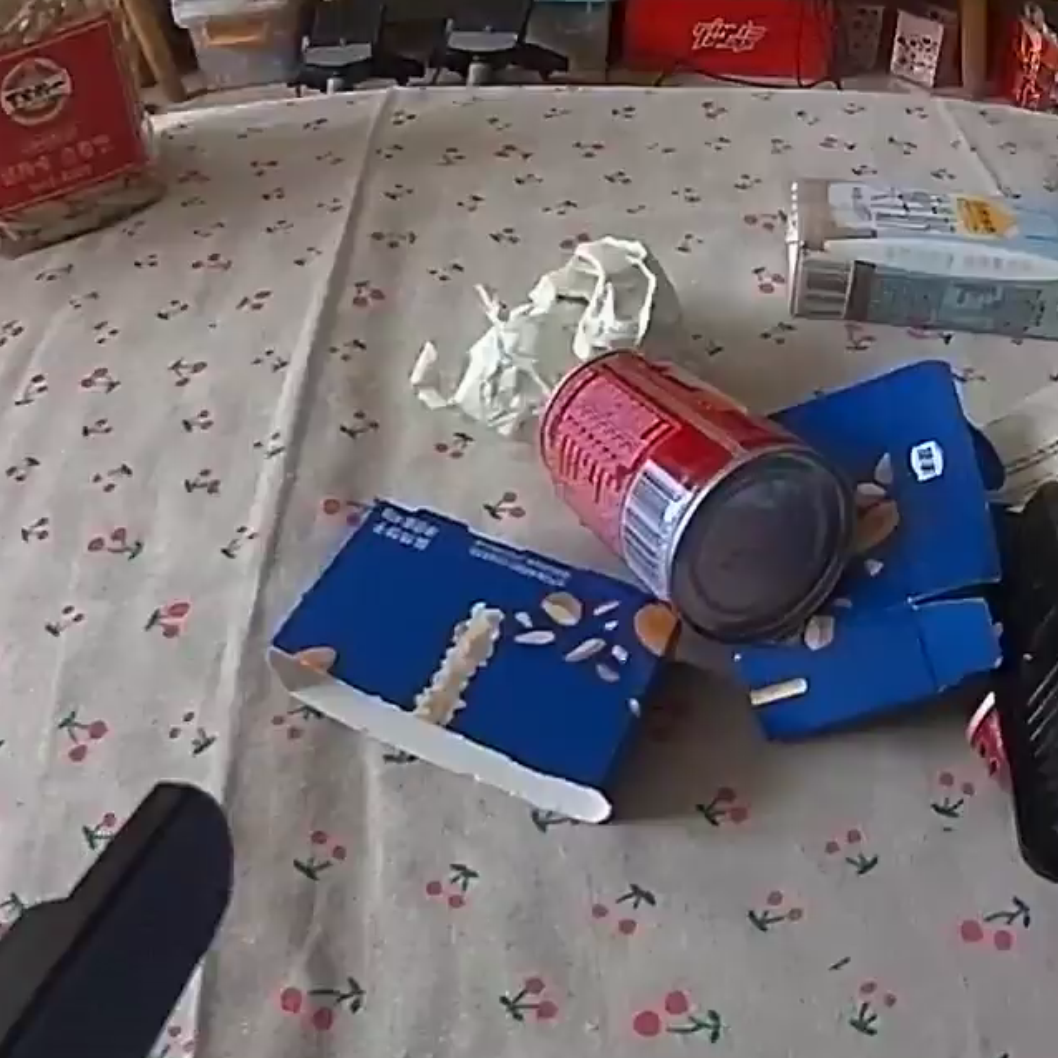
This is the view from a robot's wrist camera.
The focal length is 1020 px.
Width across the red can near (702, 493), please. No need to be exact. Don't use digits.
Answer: Five centimetres
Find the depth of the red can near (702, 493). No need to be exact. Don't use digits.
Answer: Twenty-two centimetres
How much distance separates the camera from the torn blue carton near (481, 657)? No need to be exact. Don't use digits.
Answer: Twenty-four centimetres
